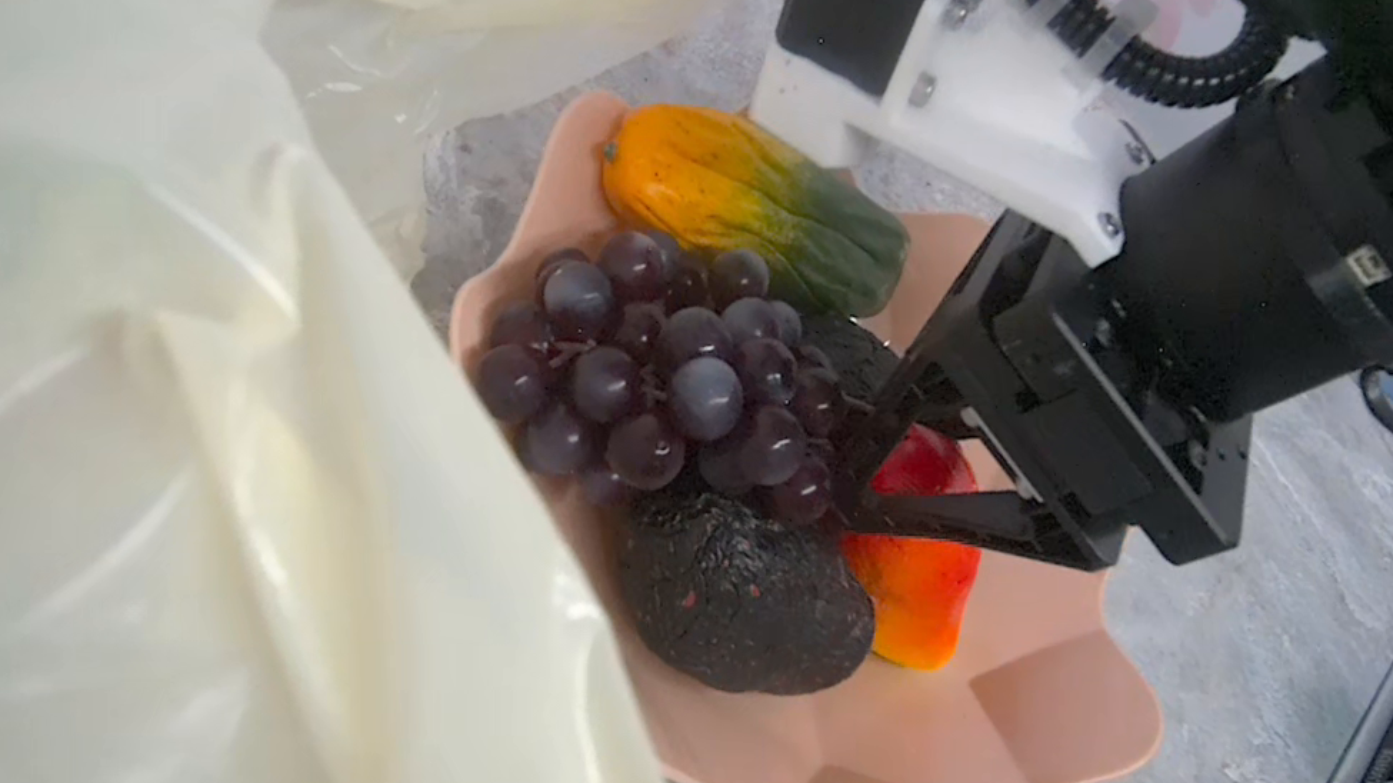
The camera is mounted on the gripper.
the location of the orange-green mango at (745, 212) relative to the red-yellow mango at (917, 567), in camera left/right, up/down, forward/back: 5 cm left, 10 cm up and 2 cm forward
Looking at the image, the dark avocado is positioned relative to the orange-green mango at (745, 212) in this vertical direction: down.
